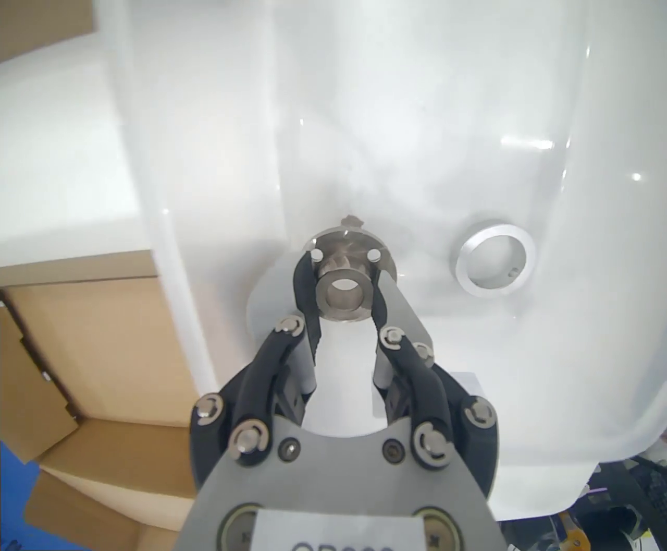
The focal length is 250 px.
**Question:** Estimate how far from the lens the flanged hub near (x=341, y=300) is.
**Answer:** 5.1 inches

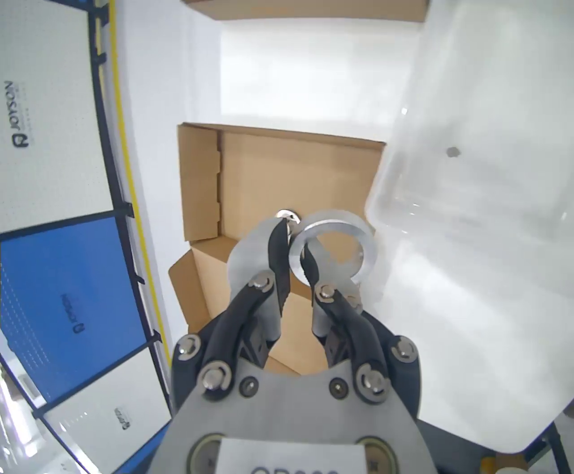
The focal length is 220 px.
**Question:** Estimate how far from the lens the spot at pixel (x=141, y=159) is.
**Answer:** 50.3 inches

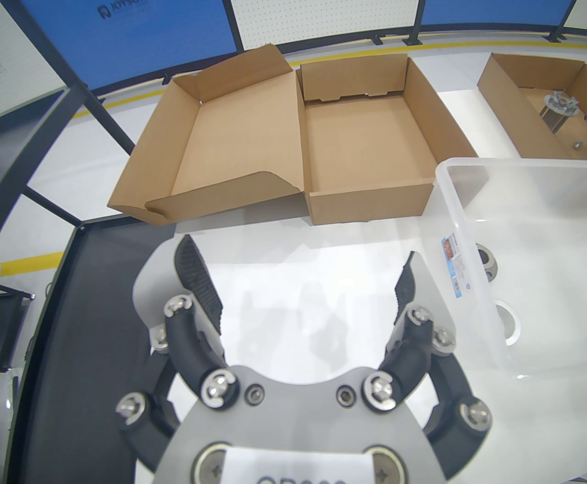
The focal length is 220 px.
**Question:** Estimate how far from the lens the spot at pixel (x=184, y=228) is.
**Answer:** 12.8 inches

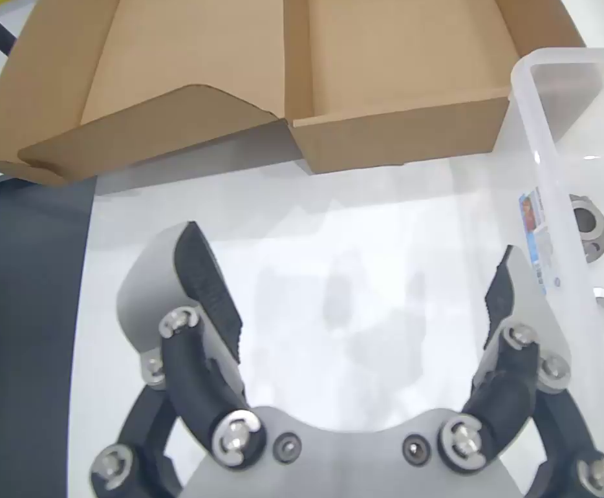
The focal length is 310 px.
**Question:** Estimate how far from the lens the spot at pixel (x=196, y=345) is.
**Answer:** 3.4 inches

